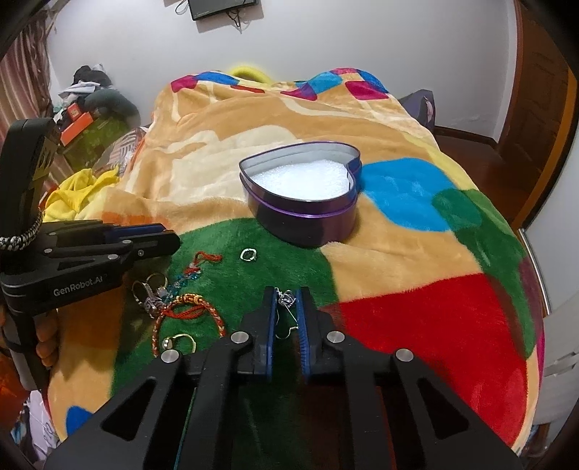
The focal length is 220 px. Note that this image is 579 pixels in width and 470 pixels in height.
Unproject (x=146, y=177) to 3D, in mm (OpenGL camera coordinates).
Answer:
(-182, 83, -250)

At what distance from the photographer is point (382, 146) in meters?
0.21

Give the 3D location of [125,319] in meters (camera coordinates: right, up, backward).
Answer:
(-0.110, -0.056, -0.121)

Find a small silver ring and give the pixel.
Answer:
[249, 254]

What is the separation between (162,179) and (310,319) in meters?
0.25

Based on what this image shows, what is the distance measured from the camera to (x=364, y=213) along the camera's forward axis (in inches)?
6.21

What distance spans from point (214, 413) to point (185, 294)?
0.11m

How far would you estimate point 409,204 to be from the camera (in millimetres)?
155

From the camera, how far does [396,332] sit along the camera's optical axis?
97 mm

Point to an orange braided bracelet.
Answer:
(185,307)

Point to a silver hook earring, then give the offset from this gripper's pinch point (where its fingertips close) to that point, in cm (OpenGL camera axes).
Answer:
[287,303], offset (0.2, 0.0, 0.8)

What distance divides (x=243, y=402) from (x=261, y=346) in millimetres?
43

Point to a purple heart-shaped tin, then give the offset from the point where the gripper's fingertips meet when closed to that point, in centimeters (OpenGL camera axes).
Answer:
(308,224), offset (1.4, 4.5, -0.2)

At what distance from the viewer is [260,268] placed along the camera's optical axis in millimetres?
140

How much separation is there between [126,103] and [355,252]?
6.187 feet

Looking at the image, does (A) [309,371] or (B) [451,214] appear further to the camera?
(B) [451,214]

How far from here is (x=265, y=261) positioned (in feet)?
0.47

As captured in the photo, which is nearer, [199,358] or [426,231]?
[199,358]

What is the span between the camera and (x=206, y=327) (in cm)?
11.9

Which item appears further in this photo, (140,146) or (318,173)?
(140,146)

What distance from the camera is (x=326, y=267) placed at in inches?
5.15
